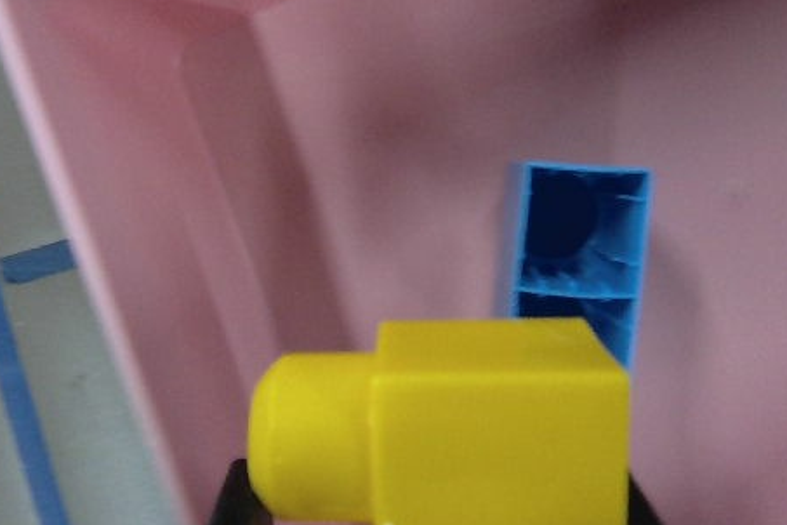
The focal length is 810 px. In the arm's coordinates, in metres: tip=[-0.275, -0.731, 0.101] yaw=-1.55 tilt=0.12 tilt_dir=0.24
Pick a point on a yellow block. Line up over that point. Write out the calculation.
Yellow block: at (476, 447)
Spot straight below the gripper: (431, 487)
Gap right in the image ≈ 0.006 m
Gap up in the image ≈ 0.018 m
Image right, in the arm's axes = (cos(yaw), sin(yaw)) = (cos(-1.55), sin(-1.55)) = (0.021, -1.000)
Image up, in the arm's axes = (-sin(yaw), cos(yaw)) = (1.000, 0.021)
Move = gap right * image right + gap up * image up = 0.006 * (0.021, -1.000) + 0.018 * (1.000, 0.021) = (0.018, -0.006) m
Goal = tip + move = (-0.275, -0.731) + (0.018, -0.006) = (-0.257, -0.737) m
Length of the move = sqrt(0.018^2 + (-0.006)^2) = 0.019 m
Lined up before moving (within 0.02 m)? 0.019 < 0.02, so yes
